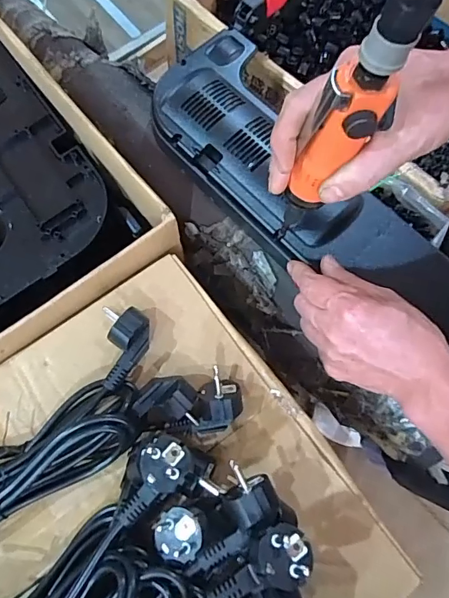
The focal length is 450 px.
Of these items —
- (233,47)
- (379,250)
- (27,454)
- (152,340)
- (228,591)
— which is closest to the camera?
(228,591)

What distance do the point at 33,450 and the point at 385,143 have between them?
0.359m

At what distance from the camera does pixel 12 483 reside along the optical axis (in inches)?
14.04

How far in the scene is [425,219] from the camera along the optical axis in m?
0.559

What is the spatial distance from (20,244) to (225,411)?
0.282 metres

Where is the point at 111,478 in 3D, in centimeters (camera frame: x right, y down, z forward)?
(-10.0, 15.4, 39.3)

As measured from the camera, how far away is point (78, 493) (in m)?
0.389

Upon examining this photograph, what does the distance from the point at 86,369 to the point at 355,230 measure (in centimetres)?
30.0

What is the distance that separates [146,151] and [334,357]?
0.331m

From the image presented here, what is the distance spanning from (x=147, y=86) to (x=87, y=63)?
87mm

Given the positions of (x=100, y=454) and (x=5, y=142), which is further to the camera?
(x=5, y=142)

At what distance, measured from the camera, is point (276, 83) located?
23.58 inches

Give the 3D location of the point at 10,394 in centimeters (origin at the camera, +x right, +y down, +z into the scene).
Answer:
(-19.5, 8.6, 39.7)

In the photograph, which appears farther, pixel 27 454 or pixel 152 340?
pixel 152 340

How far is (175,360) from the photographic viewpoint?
1.363ft

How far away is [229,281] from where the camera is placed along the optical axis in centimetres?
52.9

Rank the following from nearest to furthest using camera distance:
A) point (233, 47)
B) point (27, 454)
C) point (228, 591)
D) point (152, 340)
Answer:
1. point (228, 591)
2. point (27, 454)
3. point (152, 340)
4. point (233, 47)

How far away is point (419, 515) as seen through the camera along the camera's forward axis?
1.258m

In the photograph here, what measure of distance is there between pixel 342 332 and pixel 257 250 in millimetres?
150

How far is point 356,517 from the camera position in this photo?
38.7 centimetres

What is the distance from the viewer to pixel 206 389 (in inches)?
15.35

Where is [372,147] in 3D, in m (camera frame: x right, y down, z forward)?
(0.099, -0.104, 0.309)

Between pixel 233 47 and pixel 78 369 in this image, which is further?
pixel 233 47
